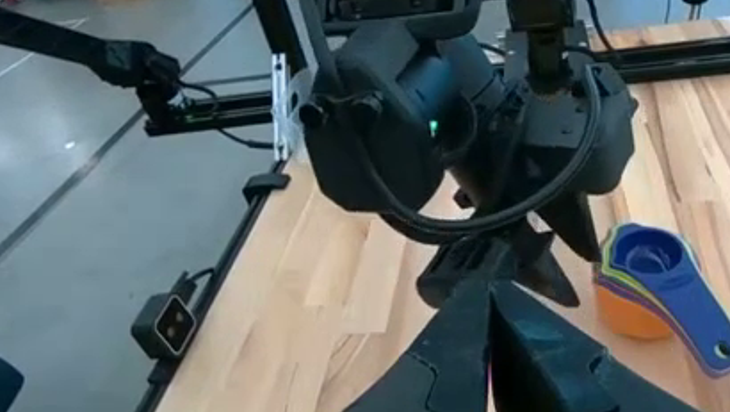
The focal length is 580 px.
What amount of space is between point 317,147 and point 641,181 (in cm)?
46.2

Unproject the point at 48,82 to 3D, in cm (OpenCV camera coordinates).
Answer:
(-207.0, -81.5, 408.5)

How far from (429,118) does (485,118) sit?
68 millimetres

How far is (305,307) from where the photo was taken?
0.58m

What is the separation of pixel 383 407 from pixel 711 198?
599mm

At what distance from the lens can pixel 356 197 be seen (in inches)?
10.59

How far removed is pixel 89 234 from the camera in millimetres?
2473

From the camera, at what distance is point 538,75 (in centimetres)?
31.2

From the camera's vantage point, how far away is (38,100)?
12.718ft

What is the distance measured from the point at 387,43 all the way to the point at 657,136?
1.722 feet

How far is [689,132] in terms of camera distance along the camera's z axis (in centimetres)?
64.1

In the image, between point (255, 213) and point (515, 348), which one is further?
point (255, 213)

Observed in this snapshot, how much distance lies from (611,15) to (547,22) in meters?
2.96

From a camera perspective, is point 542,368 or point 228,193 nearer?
point 542,368

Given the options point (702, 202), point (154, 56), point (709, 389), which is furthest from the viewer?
point (154, 56)

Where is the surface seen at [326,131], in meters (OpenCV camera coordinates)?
(-0.016, -0.033, 0.256)

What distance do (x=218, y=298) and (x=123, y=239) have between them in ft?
6.29

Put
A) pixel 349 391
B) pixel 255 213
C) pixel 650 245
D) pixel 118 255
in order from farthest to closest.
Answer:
1. pixel 118 255
2. pixel 255 213
3. pixel 349 391
4. pixel 650 245

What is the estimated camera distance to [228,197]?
2439mm

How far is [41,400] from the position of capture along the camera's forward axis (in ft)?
5.94

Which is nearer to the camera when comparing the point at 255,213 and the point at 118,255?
the point at 255,213

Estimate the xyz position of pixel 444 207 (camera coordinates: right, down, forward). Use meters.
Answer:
(0.086, 0.002, 0.609)

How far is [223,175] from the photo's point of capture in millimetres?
2595
